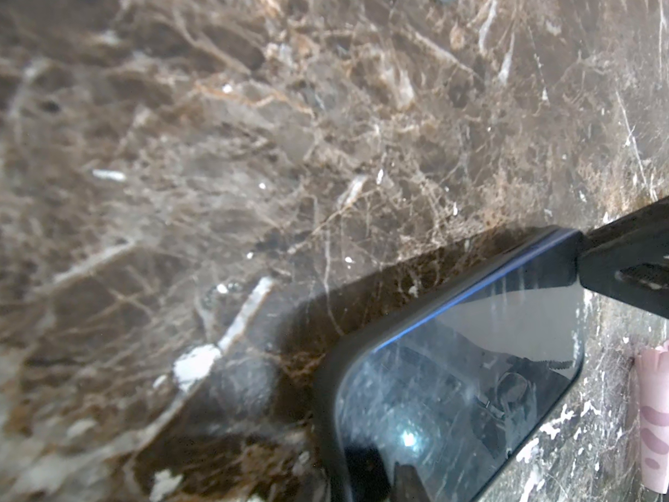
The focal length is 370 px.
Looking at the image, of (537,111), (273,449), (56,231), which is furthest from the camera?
(537,111)

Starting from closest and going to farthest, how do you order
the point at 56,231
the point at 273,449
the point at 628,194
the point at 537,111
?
1. the point at 56,231
2. the point at 273,449
3. the point at 537,111
4. the point at 628,194

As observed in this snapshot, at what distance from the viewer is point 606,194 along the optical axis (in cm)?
21.5

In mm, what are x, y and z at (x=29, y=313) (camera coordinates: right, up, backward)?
(-51, -10, -65)

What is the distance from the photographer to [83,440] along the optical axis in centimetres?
6.8

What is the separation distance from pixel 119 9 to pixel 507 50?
139mm

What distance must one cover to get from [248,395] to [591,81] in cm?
23.3

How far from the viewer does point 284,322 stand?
0.300 feet

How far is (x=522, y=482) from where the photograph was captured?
15.5cm

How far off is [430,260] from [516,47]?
3.93 inches

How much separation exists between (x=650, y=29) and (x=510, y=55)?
20.8 cm

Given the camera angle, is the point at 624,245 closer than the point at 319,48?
No

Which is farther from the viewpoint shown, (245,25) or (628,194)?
(628,194)

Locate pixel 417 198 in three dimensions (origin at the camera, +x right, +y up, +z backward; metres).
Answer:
(0.027, 0.016, -0.119)

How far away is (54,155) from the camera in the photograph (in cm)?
6.8

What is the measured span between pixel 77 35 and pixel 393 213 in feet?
0.262

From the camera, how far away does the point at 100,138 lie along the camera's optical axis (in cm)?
7.2

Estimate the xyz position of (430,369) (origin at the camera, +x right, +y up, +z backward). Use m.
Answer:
(0.029, -0.034, -0.107)

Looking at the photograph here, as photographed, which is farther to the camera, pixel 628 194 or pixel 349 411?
pixel 628 194

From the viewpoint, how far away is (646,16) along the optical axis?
0.846 ft

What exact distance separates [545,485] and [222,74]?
21.1 centimetres

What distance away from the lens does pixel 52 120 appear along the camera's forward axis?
0.068 metres

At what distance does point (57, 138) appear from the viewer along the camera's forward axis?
6.8 cm
